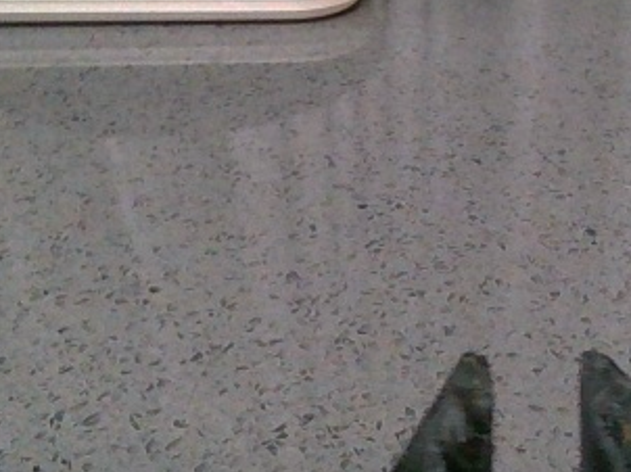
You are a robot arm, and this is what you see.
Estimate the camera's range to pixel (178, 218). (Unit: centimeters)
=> Approx. 24.2 cm.
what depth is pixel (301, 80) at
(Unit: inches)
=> Approx. 12.7 in.
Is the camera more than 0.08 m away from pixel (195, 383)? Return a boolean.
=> True
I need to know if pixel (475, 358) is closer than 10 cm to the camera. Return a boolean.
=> False
